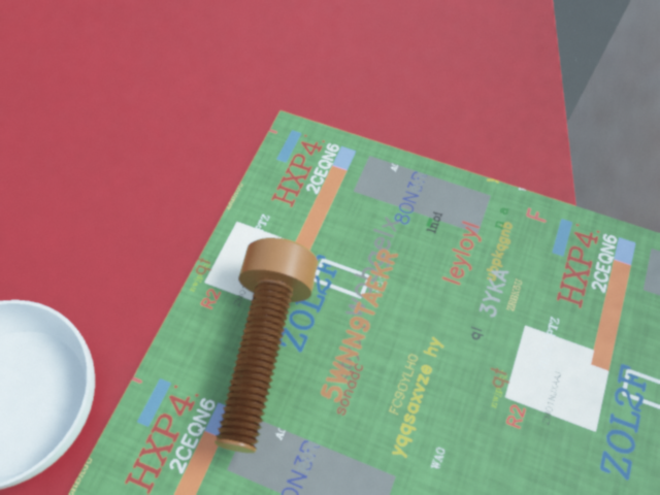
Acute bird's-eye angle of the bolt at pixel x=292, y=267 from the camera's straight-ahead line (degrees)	11
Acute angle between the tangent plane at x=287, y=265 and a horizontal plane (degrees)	20
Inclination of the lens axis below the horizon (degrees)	63
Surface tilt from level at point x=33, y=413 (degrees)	0
